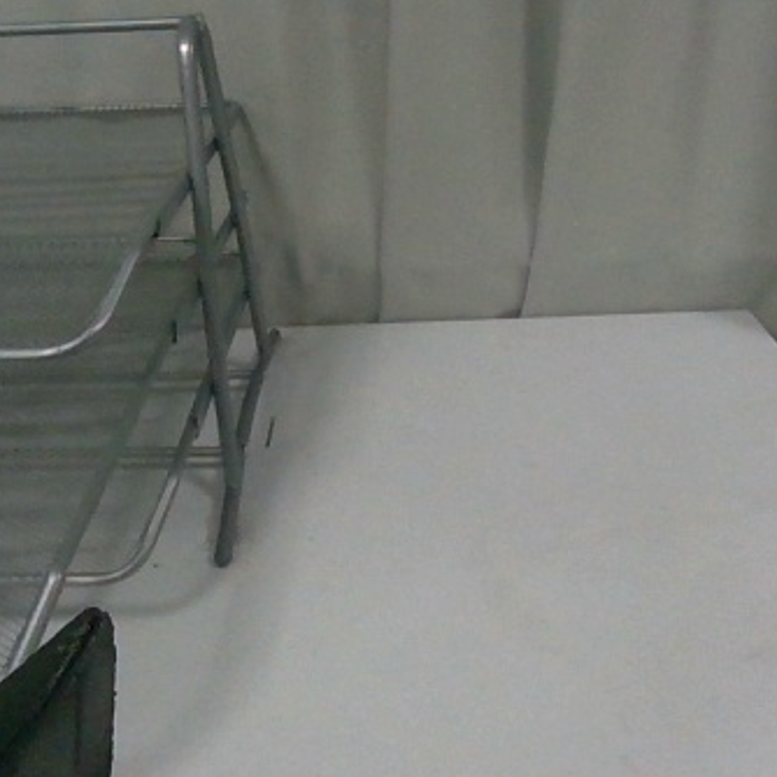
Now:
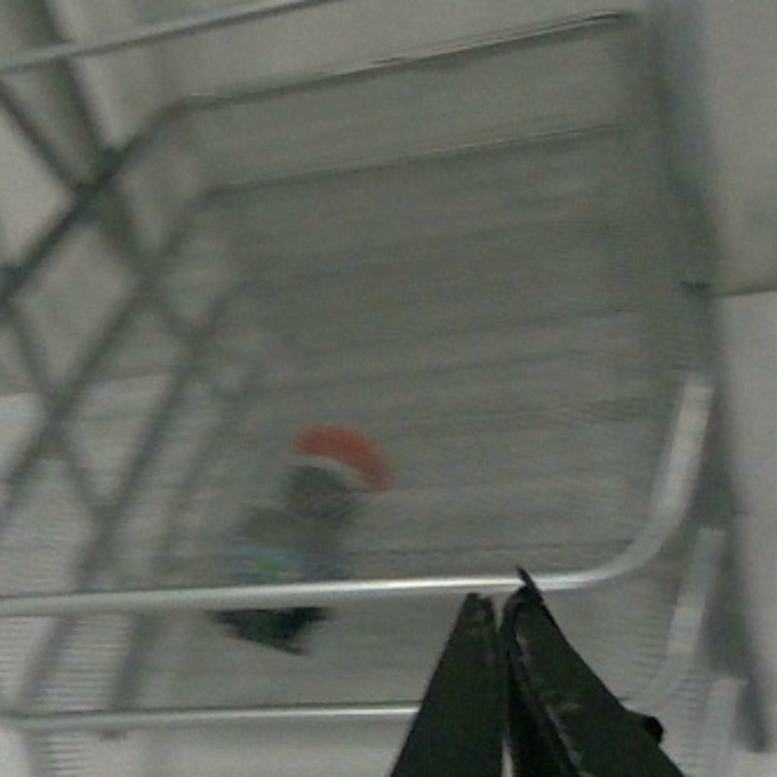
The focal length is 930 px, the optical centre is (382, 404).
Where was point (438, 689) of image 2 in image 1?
on the gripper
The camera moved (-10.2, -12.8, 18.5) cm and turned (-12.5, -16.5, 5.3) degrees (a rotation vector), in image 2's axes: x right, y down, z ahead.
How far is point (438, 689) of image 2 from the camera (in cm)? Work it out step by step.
Match in image 1: it moves with the camera, so can't triangulate
Estimated depth ~ 8.1 cm
